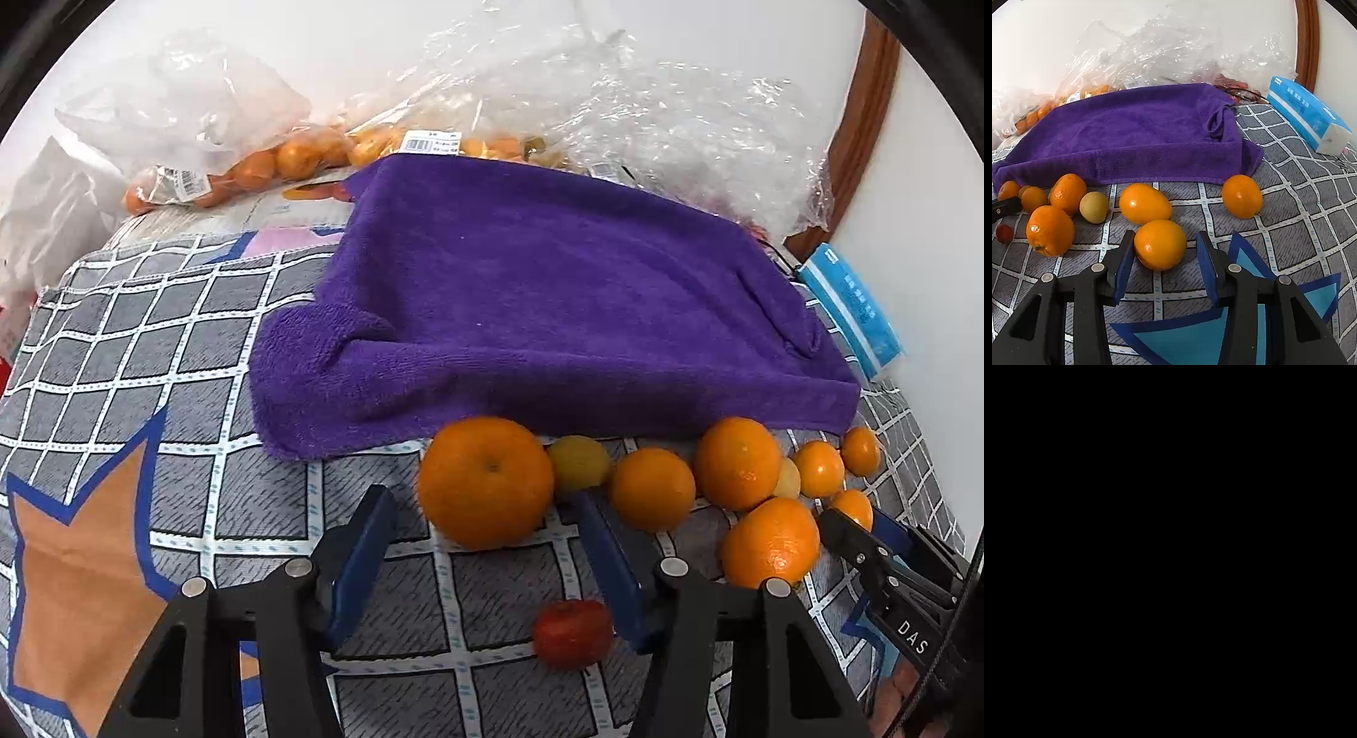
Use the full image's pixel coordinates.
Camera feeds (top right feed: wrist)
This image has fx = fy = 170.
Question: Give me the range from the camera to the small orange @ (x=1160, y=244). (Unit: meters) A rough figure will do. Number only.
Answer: 0.10

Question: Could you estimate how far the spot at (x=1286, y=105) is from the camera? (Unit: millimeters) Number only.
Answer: 223

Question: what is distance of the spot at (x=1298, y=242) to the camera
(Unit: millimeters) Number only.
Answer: 104

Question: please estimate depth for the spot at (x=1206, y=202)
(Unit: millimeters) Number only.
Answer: 145

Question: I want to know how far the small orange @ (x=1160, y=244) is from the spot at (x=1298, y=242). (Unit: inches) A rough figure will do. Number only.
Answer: 4

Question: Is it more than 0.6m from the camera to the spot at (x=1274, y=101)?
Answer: no

